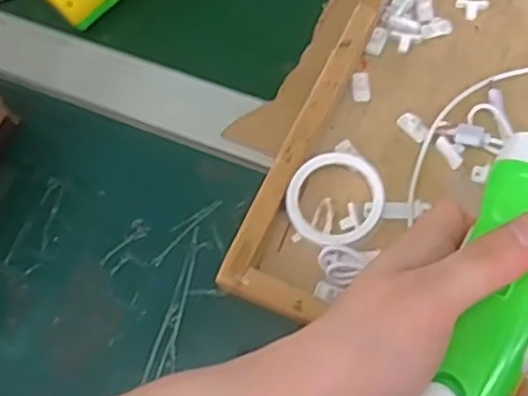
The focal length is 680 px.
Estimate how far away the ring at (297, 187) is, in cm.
37.5
